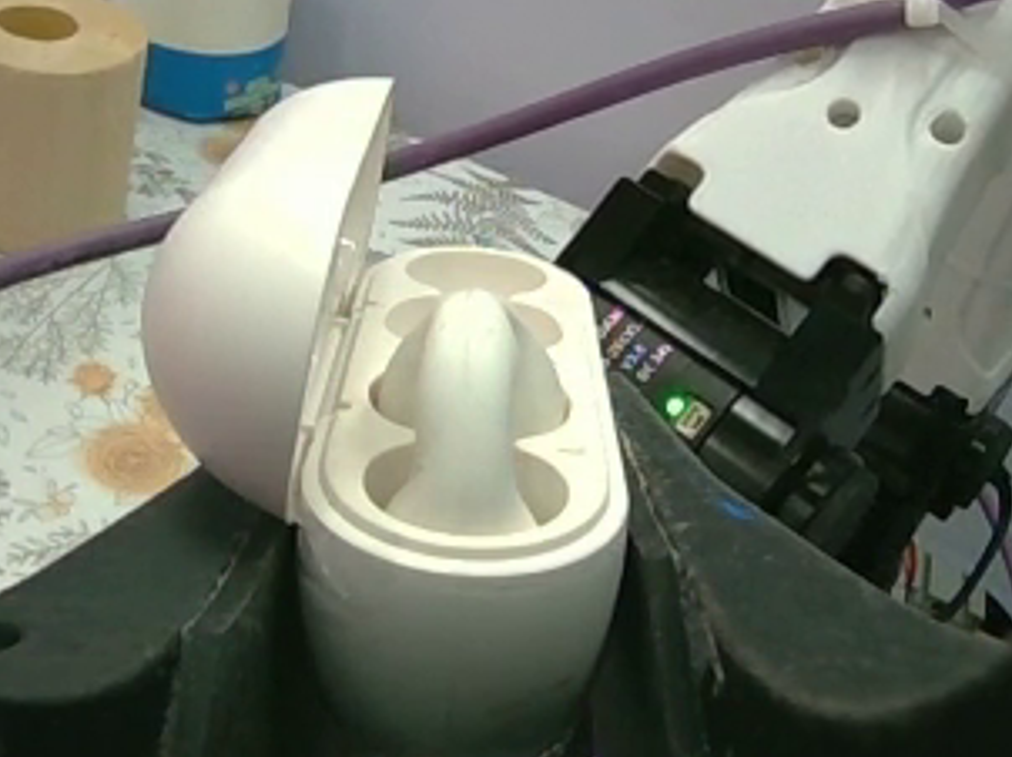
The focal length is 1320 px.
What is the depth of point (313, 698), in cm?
10.7
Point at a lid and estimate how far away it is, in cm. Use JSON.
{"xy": [259, 259], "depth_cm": 9.6}
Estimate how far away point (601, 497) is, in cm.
9.3
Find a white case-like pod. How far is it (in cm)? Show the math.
Pixel: (410, 406)
Edges: (251, 136), (575, 699)
Span in the image = √((575 - 251)² + (699 - 136)²) = 650 px
True span ≈ 5.0 cm
Distance from the camera = focal length × true span / span in the image = 1320 × 5.0 / 650 = 10.2 cm
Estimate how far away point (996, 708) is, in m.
0.039
